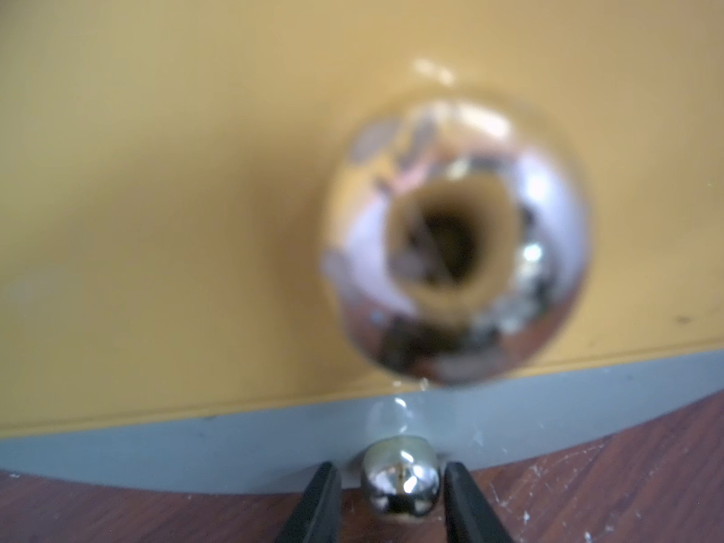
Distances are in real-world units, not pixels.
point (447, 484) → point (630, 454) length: 11.3 cm
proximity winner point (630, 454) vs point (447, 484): point (447, 484)
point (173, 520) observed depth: 12.6 cm
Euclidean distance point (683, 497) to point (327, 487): 15.5 cm
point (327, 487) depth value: 7.9 cm
